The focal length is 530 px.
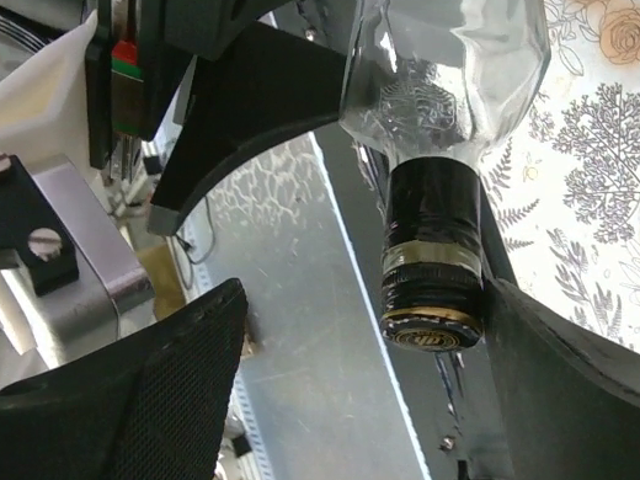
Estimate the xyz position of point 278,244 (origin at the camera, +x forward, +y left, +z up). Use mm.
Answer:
(576, 42, -4)

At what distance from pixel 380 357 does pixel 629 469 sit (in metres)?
0.420

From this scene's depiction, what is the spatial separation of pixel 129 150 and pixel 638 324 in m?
0.271

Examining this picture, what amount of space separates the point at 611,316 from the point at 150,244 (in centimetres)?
88.3

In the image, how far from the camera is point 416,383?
443 mm

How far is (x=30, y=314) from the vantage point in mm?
105

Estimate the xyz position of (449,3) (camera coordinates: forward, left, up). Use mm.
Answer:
(163, -41, 75)

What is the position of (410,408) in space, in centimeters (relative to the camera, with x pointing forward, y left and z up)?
(45.7, -7.9, -14.4)

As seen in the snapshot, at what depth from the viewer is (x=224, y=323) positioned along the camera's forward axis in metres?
0.129

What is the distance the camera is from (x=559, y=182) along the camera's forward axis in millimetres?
299

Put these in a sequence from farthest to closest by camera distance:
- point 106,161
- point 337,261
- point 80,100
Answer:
point 337,261 → point 106,161 → point 80,100

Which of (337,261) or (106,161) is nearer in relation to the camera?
(106,161)

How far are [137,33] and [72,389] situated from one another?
0.252 ft

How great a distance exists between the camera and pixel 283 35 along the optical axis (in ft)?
0.737

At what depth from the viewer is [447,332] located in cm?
14.0

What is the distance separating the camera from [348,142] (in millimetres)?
440

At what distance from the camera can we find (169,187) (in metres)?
0.180

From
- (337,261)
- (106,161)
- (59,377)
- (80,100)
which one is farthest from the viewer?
(337,261)

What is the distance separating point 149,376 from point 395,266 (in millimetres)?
77

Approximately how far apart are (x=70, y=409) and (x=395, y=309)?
0.296ft

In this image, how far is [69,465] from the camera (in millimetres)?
65

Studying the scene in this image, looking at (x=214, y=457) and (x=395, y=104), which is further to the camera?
(x=395, y=104)

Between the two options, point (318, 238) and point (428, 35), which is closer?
point (428, 35)
